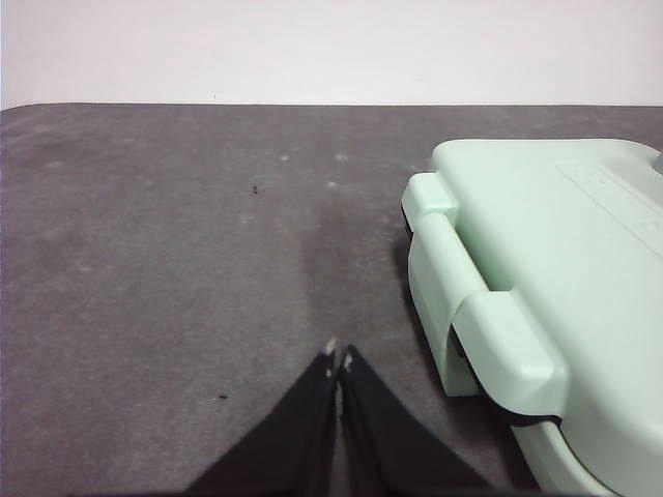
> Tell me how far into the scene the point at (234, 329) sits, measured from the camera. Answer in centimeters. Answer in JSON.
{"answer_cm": 29.5}
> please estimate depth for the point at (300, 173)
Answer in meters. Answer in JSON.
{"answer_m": 0.494}
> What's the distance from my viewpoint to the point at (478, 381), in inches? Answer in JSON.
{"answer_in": 7.5}
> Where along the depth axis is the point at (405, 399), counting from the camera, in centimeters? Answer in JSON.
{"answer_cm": 25.5}
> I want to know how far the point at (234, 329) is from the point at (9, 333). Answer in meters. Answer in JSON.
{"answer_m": 0.133}
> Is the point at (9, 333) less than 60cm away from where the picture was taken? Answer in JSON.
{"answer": true}
